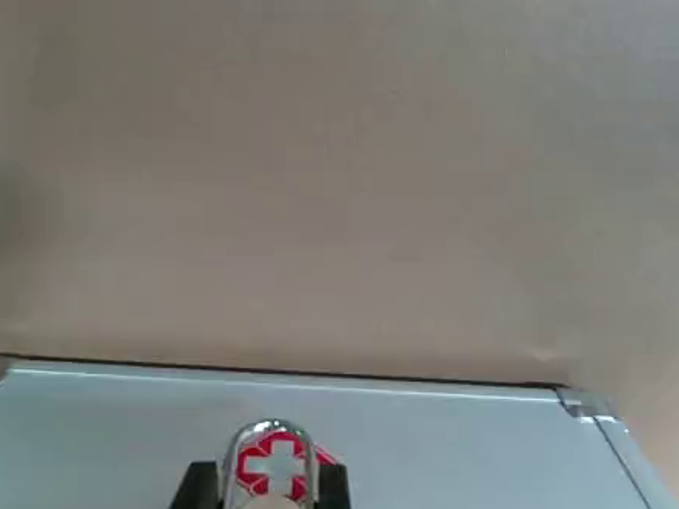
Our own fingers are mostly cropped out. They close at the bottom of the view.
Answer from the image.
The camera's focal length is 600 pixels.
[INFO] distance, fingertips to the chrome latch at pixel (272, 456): 26 mm.
